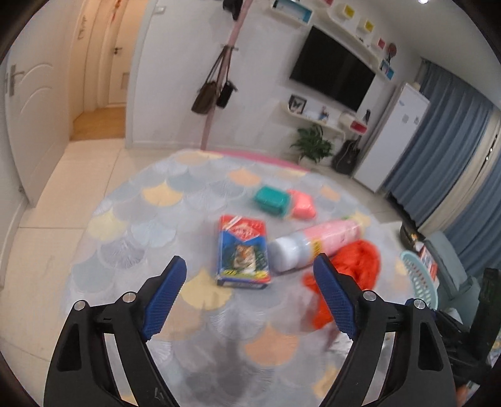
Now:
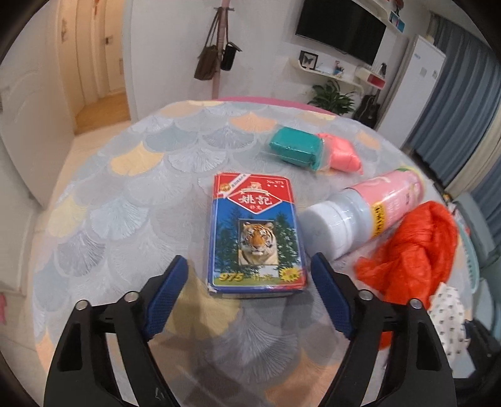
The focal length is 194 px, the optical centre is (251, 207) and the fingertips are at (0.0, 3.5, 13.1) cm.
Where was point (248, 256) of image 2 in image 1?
[239, 263]
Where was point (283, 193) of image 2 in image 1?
[261, 230]
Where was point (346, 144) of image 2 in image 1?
[307, 198]
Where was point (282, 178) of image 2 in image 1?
[260, 221]
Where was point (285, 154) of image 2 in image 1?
[263, 204]
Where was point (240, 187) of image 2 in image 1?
[236, 224]
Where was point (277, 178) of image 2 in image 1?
[258, 220]
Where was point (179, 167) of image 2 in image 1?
[194, 205]
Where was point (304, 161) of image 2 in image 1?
[276, 210]
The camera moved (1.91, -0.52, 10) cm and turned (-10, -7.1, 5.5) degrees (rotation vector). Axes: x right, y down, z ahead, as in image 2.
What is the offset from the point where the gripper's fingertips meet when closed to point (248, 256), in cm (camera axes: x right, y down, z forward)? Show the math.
Same point in image 1: (239, 263)
Lens distortion: small
With the camera's turn undone = (239, 263) rotated by (10, 7.1, -5.5) degrees = (267, 228)
Disparity in y = 228 - 256 = -28 px
Pixels from centre = 228 - 207 = 21 px
Depth = (focal length * move down - pixels from centre * move ahead) / disparity = (194 * (-0.52) - 21 * 10) / (-28) = (-100.88 - 210) / (-28) = -310.88 / (-28) = 11.1 cm
Right of the camera = (x - centre x) * depth / focal length = (248 - 251) * 11.1 / 194 = -0.2 cm
Down from the camera = (y - centre y) * depth / focal length = (256 - 207) * 11.1 / 194 = 2.8 cm
From the fingertips = (right, down, depth) - fingertips = (-0.2, 2.8, 11.1) - (0.0, 3.5, 13.1) = (-0.2, -0.7, -2.0) cm
Would the fingertips close on that exact spot? maybe
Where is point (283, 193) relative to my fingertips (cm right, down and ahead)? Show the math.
Same point in image 1: (261, 230)
Lens distortion: small
With the camera's turn undone = (261, 230) rotated by (10, 7.1, -5.5) degrees = (286, 194)
Disparity in x = 286 - 283 = 3 px, too small to triangulate
Depth ~ 14.2 cm
Right of the camera = (x - centre x) * depth / focal length = (283 - 251) * 14.2 / 194 = 2.3 cm
Down from the camera = (y - centre y) * depth / focal length = (193 - 207) * 14.2 / 194 = -1.0 cm
From the fingertips = (right, down, depth) - fingertips = (2.3, -1.0, 14.2) - (0.0, 3.5, 13.1) = (2.3, -4.5, 1.1) cm
Would the fingertips close on that exact spot? no
